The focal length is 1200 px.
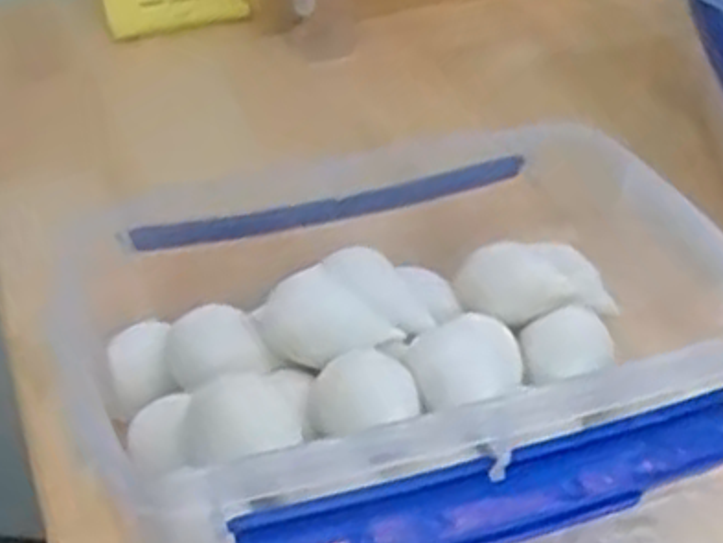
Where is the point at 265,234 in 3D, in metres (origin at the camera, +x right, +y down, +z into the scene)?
(-0.043, -0.017, 0.537)

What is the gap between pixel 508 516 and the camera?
1.333ft

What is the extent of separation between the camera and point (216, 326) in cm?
48.5

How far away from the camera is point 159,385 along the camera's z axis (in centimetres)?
48.8

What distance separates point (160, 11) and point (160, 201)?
13.69 inches

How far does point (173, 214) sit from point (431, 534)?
192mm

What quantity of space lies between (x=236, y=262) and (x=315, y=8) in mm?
300

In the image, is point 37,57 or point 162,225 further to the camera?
point 37,57

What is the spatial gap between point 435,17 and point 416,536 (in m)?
0.501

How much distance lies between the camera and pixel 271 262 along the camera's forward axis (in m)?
0.545

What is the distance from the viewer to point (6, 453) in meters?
1.155

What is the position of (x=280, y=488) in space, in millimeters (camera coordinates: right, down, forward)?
(-25, 68, 383)

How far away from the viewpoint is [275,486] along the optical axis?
1.254 feet

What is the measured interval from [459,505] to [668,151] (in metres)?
0.464

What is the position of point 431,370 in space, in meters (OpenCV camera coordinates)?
(0.027, 0.038, 0.464)

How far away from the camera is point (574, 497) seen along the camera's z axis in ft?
1.349

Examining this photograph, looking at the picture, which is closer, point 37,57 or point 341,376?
point 341,376

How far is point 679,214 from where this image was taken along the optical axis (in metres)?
0.552

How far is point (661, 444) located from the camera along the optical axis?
16.42 inches

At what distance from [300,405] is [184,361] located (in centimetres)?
5.2
